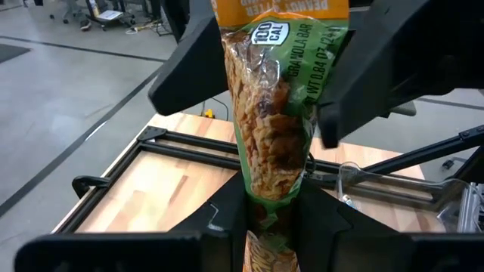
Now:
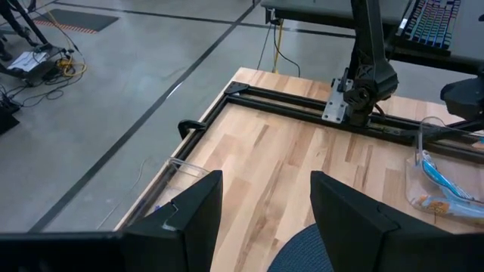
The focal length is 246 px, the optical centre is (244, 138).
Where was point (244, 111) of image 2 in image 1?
[160, 160]
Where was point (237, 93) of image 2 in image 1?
[153, 139]
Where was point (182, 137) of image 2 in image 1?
[79, 197]
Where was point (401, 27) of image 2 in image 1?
hidden
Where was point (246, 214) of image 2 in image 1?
out of view
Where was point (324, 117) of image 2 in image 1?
hidden
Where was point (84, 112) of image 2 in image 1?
out of view
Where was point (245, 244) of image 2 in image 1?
out of view
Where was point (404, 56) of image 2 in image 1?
hidden
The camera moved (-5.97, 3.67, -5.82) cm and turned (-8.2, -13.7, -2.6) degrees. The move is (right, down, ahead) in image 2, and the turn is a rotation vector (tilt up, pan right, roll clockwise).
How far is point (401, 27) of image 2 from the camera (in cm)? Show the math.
Match in image 1: hidden, so can't triangulate
Estimated depth ≈ 75.1 cm
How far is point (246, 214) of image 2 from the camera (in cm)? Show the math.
Match in image 1: out of view, so can't triangulate
Estimated depth ≈ 50.4 cm
